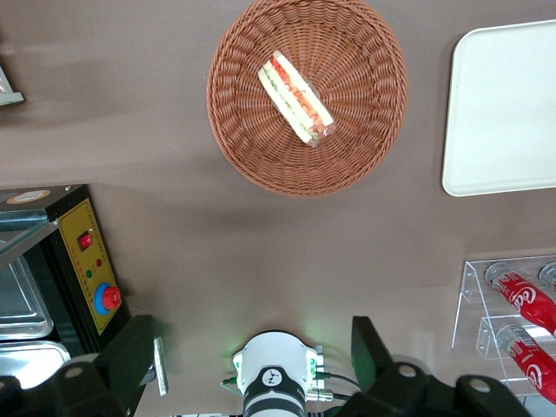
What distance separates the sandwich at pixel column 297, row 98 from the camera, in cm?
45.0cm
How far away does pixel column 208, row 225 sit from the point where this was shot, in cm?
63.5cm
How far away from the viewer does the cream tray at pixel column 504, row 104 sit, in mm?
542mm
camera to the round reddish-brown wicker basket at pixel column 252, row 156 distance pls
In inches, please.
21.8in
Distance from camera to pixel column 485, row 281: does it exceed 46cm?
yep
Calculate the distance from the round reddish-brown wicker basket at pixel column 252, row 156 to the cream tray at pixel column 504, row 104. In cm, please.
41.7cm
